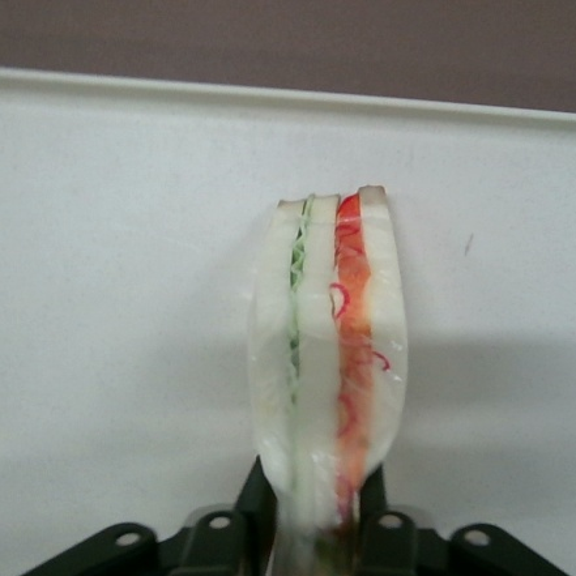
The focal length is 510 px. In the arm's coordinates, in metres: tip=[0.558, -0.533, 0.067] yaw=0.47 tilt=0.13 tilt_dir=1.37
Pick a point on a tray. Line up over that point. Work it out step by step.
Tray: pixel (107, 203)
Going straight down, the gripper lands at: (321, 482)
Gap right in the picture: about -0.087 m
Gap up in the picture: about 0.099 m
Picture right, in the arm's axes = (cos(yaw), sin(yaw)) = (cos(0.47), sin(0.47)) = (0.892, 0.453)
Picture up, in the arm's axes = (-sin(yaw), cos(yaw)) = (-0.453, 0.892)
Move = gap right * picture right + gap up * picture up = -0.087 * (0.892, 0.453) + 0.099 * (-0.453, 0.892) = (-0.122, 0.049) m
Target = tip + move = (0.558, -0.533) + (-0.122, 0.049) = (0.436, -0.484) m
Length of the move = sqrt((-0.122)^2 + 0.049^2) = 0.131 m
Lined up already (within 0.02 m)? 0.131 >= 0.02, so no
